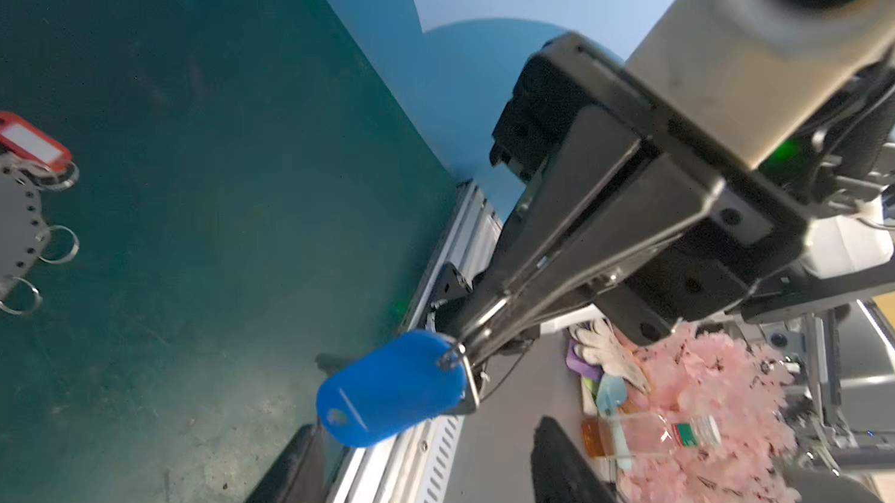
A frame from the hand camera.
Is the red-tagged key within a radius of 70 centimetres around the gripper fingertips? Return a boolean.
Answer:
True
